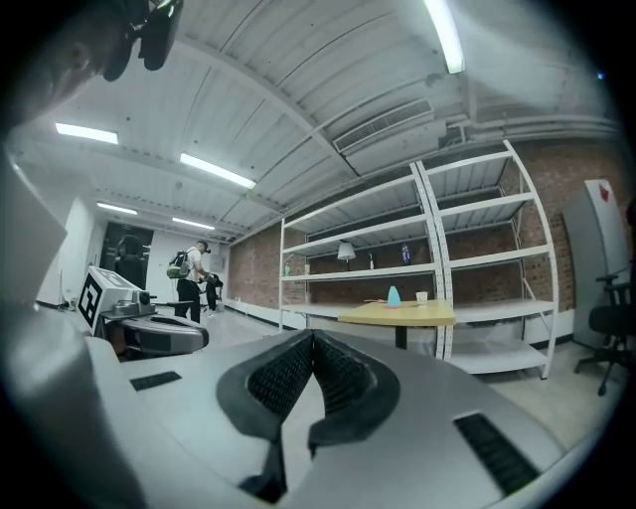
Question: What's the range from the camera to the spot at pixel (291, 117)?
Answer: 132.0 cm, roughly.

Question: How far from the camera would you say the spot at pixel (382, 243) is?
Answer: 186.5 cm or so.

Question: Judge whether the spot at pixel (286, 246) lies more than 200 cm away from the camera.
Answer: yes

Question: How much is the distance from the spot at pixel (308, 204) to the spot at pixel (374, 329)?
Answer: Around 250.9 cm.

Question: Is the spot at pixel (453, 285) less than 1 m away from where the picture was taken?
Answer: no

